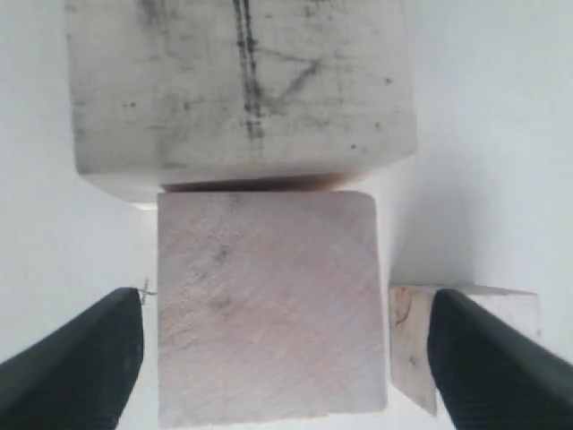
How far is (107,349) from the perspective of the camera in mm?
98

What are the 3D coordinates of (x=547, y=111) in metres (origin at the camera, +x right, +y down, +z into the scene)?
(0.119, -0.039, 0.203)

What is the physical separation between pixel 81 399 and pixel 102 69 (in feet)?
0.220

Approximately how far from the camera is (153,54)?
0.096m

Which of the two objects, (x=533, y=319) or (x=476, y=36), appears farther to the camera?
(x=476, y=36)

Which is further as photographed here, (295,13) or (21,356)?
(295,13)

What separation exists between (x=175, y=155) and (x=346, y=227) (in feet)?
0.152

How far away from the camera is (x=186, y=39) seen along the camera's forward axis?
0.320ft

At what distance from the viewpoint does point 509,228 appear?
0.194 m

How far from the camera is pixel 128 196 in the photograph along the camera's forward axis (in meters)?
0.135

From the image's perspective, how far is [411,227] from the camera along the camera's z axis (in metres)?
0.188

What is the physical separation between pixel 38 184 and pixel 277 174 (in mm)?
111

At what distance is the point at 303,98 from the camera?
0.100 metres

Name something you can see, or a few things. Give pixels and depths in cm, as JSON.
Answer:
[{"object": "smallest cube", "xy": [407, 345], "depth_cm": 16.4}, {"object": "mid-sized cube", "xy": [268, 308], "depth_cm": 10.9}]

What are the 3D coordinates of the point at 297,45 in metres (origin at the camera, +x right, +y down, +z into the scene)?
(0.003, -0.035, 0.101)

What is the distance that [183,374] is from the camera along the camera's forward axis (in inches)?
4.11

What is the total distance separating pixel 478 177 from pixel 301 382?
0.429 feet

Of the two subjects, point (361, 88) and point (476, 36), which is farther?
point (476, 36)
